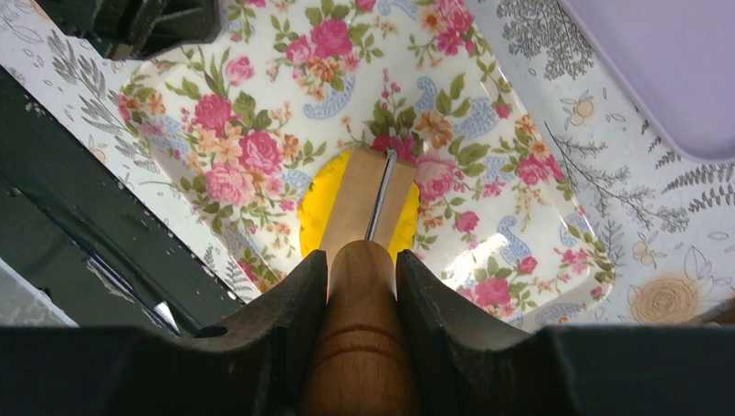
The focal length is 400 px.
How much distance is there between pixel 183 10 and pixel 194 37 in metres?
0.023

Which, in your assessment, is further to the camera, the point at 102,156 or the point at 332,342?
the point at 102,156

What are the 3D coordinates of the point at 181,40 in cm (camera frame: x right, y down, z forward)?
(-10.2, -9.2, 21.4)

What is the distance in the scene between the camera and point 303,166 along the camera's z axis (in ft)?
0.876

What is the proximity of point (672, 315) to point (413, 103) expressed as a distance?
24.0 centimetres

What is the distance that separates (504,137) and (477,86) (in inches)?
1.44

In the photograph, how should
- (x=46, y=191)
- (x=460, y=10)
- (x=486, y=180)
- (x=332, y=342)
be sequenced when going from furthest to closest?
(x=46, y=191)
(x=486, y=180)
(x=460, y=10)
(x=332, y=342)

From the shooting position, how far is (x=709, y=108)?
0.243 m

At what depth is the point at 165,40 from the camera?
0.204 meters

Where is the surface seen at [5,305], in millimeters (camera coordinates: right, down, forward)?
(-294, 79, 315)

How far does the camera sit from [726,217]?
0.857ft

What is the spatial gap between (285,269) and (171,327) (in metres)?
0.110

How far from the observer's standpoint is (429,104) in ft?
0.822

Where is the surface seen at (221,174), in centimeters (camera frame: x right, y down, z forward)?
(-10.2, -2.3, 27.3)

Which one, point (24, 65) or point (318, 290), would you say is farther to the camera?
point (24, 65)

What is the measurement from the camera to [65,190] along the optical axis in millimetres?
286

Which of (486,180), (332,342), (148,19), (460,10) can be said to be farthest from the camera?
(486,180)

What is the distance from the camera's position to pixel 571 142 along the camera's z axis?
0.836 feet

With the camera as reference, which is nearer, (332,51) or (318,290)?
(318,290)

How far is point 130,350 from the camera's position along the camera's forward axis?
32 millimetres

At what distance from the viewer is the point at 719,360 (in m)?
0.032

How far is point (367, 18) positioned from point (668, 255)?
0.843ft

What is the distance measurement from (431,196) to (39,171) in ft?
0.929
